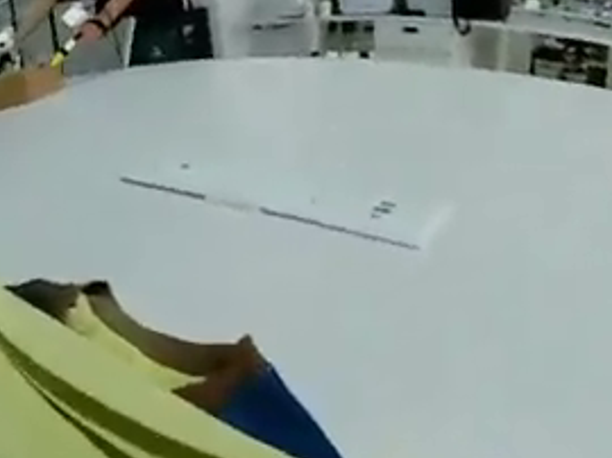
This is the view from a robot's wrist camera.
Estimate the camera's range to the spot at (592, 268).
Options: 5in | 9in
9in

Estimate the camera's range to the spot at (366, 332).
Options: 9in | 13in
9in

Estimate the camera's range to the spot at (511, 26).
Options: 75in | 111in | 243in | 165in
75in

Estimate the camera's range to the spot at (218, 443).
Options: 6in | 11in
6in

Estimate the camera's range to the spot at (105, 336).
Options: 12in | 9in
9in

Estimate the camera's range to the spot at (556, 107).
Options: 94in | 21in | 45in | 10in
21in

